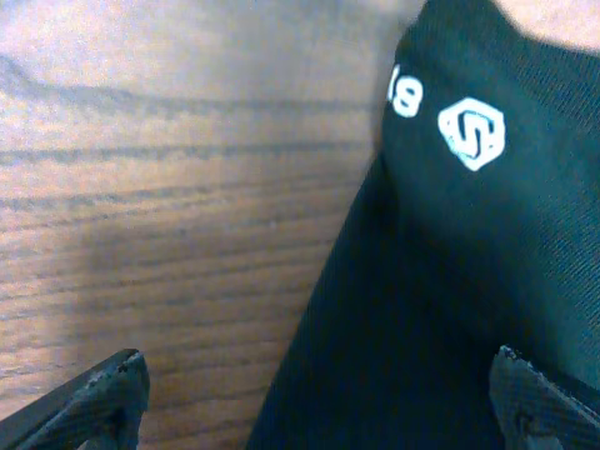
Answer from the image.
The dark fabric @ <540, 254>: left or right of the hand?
Right
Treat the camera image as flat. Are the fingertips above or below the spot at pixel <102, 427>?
Above
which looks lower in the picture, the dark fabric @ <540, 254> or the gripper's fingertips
The gripper's fingertips
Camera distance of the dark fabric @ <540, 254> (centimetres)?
Approximately 10.8 centimetres
